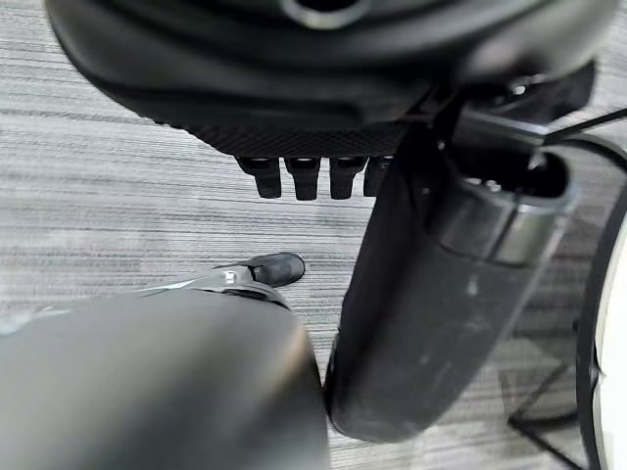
Q1. When you look at this picture and think about how far things are from the camera, which would you say is nearer, the surface at x=220, y=223 or the surface at x=424, y=386?
A1. The surface at x=424, y=386

Q2. Is it more than 7.5 centimeters from the camera to the surface at x=356, y=49? True or false?
A2. False

Q3. Quick one: depth of the surface at x=587, y=417, in cm? Roughly is fine.
A3. 34 centimeters

Q4. What distance is the surface at x=363, y=447 from the camera at, in cm? Roughly is fine.
A4. 66 centimeters

